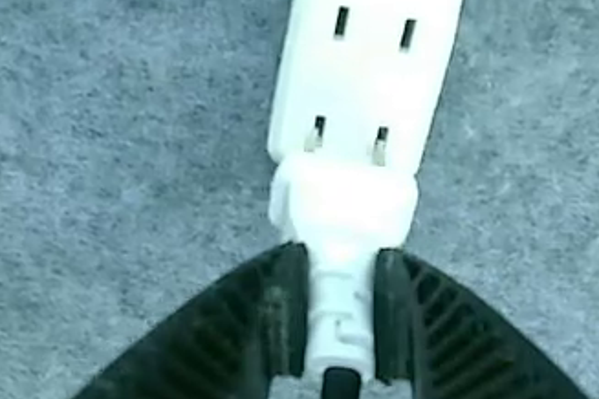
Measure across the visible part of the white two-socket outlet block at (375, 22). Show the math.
True span: about 2.8 cm
Edges: (291, 6), (453, 38)
Apparent span = sqrt((453 - 291)^2 + (38 - 6)^2) = 165 px
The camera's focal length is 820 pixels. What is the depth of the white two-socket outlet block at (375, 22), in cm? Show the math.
Distance = focal length * true span / apparent span = 820 * 2.8 / 165 = 13.9 cm
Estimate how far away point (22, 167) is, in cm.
18.0
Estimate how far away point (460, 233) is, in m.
0.187
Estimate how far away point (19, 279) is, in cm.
19.3
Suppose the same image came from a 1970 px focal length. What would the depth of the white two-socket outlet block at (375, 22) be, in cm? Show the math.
Distance = focal length * true span / apparent span = 1970 * 2.8 / 165 = 33.4 cm
